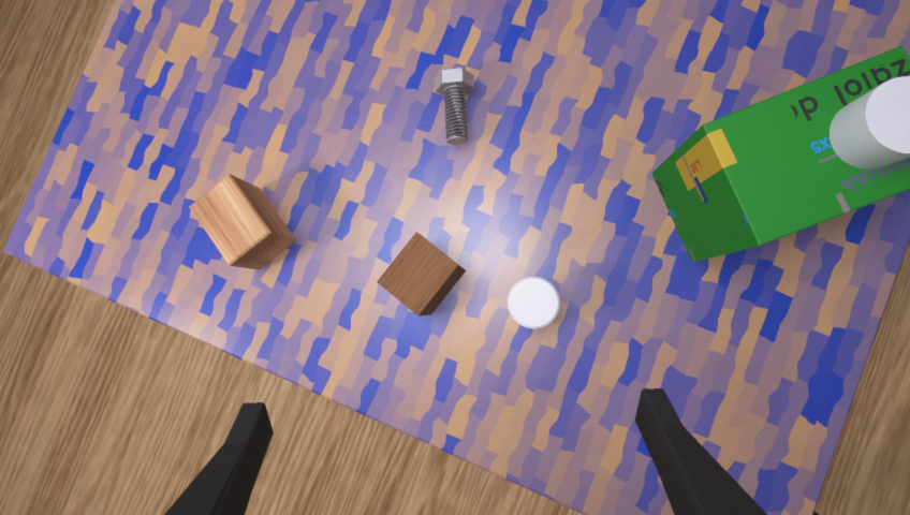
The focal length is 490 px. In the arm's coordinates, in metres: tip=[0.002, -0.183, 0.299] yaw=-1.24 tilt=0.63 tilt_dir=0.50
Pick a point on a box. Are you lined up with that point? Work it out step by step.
Box: at (776, 165)
Going straight down, the gripper lands at: (488, 348)
Error right in the picture ~ 0.155 m
Error up in the picture ~ 0.096 m
Picture right, in the arm's axes = (cos(yaw), sin(yaw)) = (cos(-1.24), sin(-1.24)) = (0.325, -0.946)
Picture up, in the arm's axes = (-sin(yaw), cos(yaw)) = (0.946, 0.325)
Move = error right * picture right + error up * picture up = 0.155 * (0.325, -0.946) + 0.096 * (0.946, 0.325) = (0.141, -0.115) m
New position = tip + move = (0.002, -0.183) + (0.141, -0.115) = (0.143, -0.298) m
Distance to move = sqrt(0.141**2 + (-0.115)**2) = 0.182 m
Lined up (within 0.02 m)? 0.182 >= 0.02, so no
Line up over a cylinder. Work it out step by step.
Cylinder: at (533, 303)
Going straight down, the gripper lands at: (488, 348)
Error right in the picture ~ 0.032 m
Error up in the picture ~ 0.031 m
Picture right, in the arm's axes = (cos(yaw), sin(yaw)) = (cos(-1.24), sin(-1.24)) = (0.325, -0.946)
Picture up, in the arm's axes = (-sin(yaw), cos(yaw)) = (0.946, 0.325)
Move = error right * picture right + error up * picture up = 0.032 * (0.325, -0.946) + 0.031 * (0.946, 0.325) = (0.040, -0.020) m
New position = tip + move = (0.002, -0.183) + (0.040, -0.020) = (0.042, -0.203) m
Distance to move = sqrt(0.040**2 + (-0.020)**2) = 0.045 m
Lined up to begin with (within 0.02 m)? 0.045 >= 0.02, so no
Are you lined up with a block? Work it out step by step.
Block: at (421, 276)
Going straight down, the gripper lands at: (488, 348)
Error right in the picture ~ -0.038 m
Error up in the picture ~ 0.050 m
Picture right, in the arm's axes = (cos(yaw), sin(yaw)) = (cos(-1.24), sin(-1.24)) = (0.325, -0.946)
Picture up, in the arm's axes = (-sin(yaw), cos(yaw)) = (0.946, 0.325)
Move = error right * picture right + error up * picture up = -0.038 * (0.325, -0.946) + 0.050 * (0.946, 0.325) = (0.035, 0.052) m
New position = tip + move = (0.002, -0.183) + (0.035, 0.052) = (0.037, -0.131) m
Distance to move = sqrt(0.035**2 + 0.052**2) = 0.063 m
Lined up (within 0.02 m)? 0.063 >= 0.02, so no
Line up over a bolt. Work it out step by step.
Bolt: at (454, 100)
Going straight down, the gripper lands at: (488, 348)
Error right in the picture ~ -0.016 m
Error up in the picture ~ 0.178 m
Picture right, in the arm's axes = (cos(yaw), sin(yaw)) = (cos(-1.24), sin(-1.24)) = (0.325, -0.946)
Picture up, in the arm's axes = (-sin(yaw), cos(yaw)) = (0.946, 0.325)
Move = error right * picture right + error up * picture up = -0.016 * (0.325, -0.946) + 0.178 * (0.946, 0.325) = (0.163, 0.073) m
New position = tip + move = (0.002, -0.183) + (0.163, 0.073) = (0.165, -0.110) m
Distance to move = sqrt(0.163**2 + 0.073**2) = 0.179 m
Lined up to begin with (within 0.02 m)? 0.179 >= 0.02, so no
